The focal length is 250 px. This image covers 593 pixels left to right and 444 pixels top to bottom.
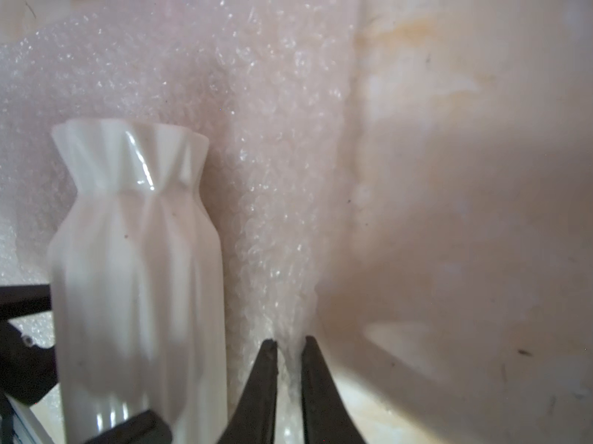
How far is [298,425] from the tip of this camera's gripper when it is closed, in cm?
3.6

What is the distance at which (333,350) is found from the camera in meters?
0.103

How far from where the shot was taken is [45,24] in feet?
0.536

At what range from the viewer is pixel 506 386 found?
80mm

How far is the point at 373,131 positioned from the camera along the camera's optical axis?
88 mm

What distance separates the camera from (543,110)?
71 millimetres

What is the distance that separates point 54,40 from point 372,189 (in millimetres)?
228

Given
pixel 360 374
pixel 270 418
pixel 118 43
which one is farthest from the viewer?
pixel 118 43

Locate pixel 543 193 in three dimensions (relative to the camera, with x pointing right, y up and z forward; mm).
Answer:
(68, 7, 72)

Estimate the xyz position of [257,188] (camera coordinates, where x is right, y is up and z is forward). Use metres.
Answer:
(-0.017, 0.014, 0.105)

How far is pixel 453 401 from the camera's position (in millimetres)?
87

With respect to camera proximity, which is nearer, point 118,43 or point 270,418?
point 270,418

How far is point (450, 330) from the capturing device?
8.5 cm

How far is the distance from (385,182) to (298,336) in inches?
2.70

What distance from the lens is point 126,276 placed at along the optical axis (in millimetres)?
80

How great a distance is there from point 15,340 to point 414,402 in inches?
7.35

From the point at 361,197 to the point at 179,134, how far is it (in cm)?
7.0

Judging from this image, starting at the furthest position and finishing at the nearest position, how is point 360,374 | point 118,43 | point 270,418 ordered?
point 118,43, point 360,374, point 270,418

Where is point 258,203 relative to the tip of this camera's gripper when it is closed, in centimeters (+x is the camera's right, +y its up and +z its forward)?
(-1.2, 5.7, 1.1)

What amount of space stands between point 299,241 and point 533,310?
2.92 inches

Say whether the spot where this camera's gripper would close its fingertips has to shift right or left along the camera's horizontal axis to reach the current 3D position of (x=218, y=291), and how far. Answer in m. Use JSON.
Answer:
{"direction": "left", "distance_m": 0.028}

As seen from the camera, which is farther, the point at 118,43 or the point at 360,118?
the point at 118,43

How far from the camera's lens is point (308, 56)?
92 millimetres

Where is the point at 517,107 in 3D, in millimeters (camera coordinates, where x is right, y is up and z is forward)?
(62, 30, 73)

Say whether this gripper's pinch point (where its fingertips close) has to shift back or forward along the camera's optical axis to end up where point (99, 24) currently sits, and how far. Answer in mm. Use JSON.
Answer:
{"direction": "forward", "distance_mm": 41}

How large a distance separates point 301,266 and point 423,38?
84mm
